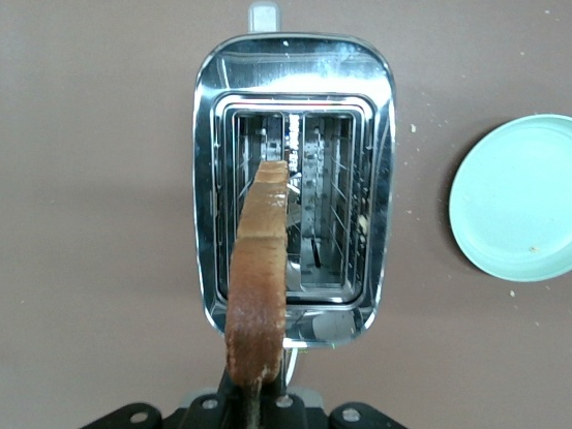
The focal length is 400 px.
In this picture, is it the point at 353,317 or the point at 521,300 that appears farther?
the point at 521,300

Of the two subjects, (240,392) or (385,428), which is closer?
(385,428)

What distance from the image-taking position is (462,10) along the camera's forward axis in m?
0.443

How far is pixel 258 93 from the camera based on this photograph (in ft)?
0.933

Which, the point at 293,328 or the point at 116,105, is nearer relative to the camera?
the point at 293,328

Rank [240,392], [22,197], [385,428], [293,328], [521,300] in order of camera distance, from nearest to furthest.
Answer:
[385,428], [240,392], [293,328], [22,197], [521,300]

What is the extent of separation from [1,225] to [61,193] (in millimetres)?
92

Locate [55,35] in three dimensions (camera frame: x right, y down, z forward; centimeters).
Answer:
(-26.0, -20.1, 44.6)

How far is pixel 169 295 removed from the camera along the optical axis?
516mm

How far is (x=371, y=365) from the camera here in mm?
540

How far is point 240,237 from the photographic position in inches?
5.22

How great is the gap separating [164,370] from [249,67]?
433 millimetres

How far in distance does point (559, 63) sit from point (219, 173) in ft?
1.365

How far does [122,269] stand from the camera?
1.667ft

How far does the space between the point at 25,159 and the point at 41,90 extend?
0.281 feet

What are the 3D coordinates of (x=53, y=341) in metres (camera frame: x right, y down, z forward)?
(-0.314, 0.172, 0.531)

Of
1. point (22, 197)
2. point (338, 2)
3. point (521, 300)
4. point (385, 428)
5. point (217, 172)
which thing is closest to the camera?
point (385, 428)

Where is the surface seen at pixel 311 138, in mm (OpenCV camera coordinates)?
(20, -58, 306)

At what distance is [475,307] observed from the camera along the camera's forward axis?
1.709 ft

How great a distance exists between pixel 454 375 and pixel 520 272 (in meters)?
0.168

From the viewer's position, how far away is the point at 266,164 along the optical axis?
0.615ft

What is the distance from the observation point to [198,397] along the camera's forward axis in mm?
119

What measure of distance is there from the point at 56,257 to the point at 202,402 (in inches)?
18.61
